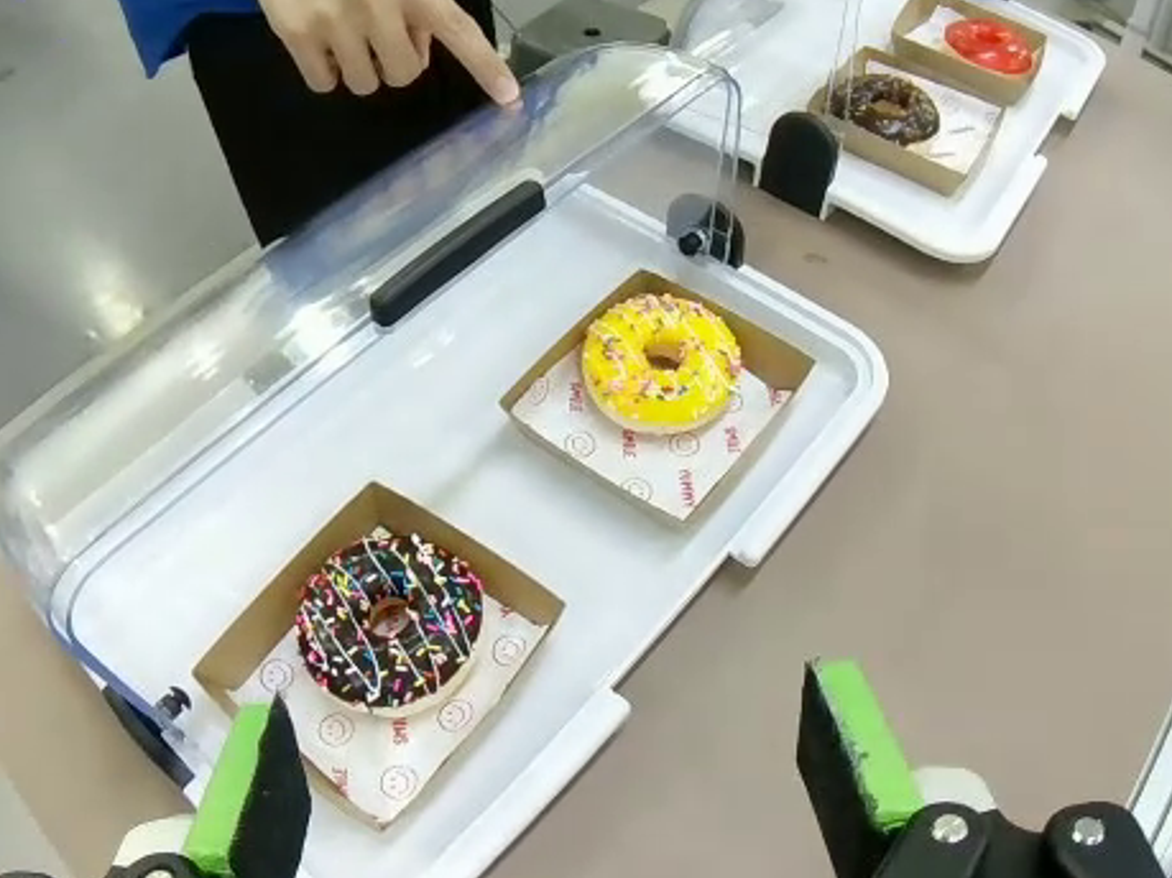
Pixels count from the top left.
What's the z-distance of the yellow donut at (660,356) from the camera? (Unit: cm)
55.2 cm
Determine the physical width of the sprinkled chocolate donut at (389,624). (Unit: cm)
8.9 cm
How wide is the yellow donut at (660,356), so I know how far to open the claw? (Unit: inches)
3.7 in
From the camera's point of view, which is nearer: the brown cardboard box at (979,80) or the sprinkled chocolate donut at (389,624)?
the sprinkled chocolate donut
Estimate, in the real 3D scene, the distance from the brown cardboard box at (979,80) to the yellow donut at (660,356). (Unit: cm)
46.1 cm
